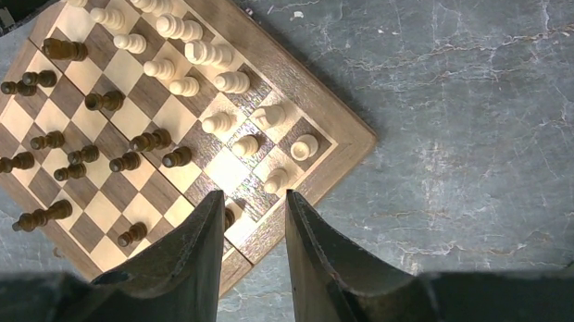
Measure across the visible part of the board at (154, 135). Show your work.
True size ≈ 28.6 cm
Edge pixels: (34, 26), (274, 244)
Size in the image = √((274 - 34)² + (244 - 26)²) = 324 px
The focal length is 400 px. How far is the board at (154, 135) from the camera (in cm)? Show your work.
Distance = focal length · true size / size in the image = 400 · 28.6 / 324 = 35.3 cm
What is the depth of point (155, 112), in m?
0.334
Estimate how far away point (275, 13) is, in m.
0.318
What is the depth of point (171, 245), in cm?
9.3
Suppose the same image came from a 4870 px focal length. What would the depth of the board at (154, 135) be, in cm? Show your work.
Distance = focal length · true size / size in the image = 4870 · 28.6 / 324 = 429.9 cm
